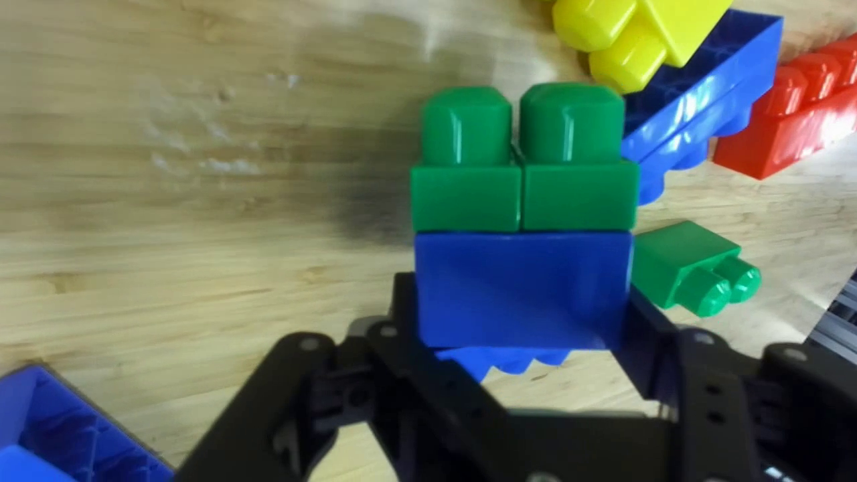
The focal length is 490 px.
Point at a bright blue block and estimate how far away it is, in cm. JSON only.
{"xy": [677, 116], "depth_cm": 20.3}
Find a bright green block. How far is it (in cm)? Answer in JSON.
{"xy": [578, 195], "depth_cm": 14.3}
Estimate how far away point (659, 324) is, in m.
0.13
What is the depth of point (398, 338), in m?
0.12
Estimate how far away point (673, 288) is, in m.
0.29
